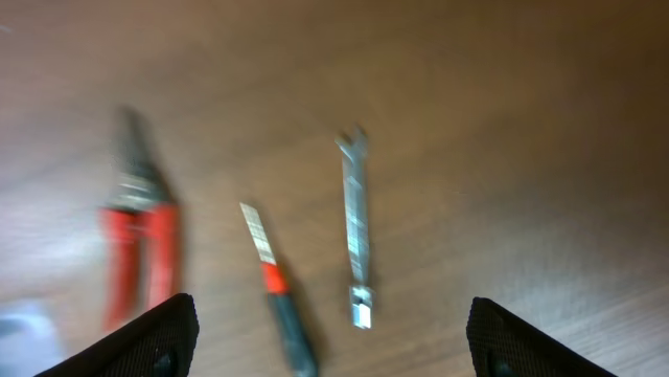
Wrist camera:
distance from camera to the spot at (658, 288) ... 26.6 centimetres
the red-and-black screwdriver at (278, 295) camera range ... 25.5 centimetres
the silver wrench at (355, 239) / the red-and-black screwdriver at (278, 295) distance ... 7.3 centimetres
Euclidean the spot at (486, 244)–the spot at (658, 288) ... 14.0 centimetres
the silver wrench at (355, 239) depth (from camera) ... 26.6 centimetres
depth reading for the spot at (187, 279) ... 26.9 centimetres
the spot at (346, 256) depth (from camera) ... 26.7 centimetres
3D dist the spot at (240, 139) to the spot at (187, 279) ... 11.8 centimetres
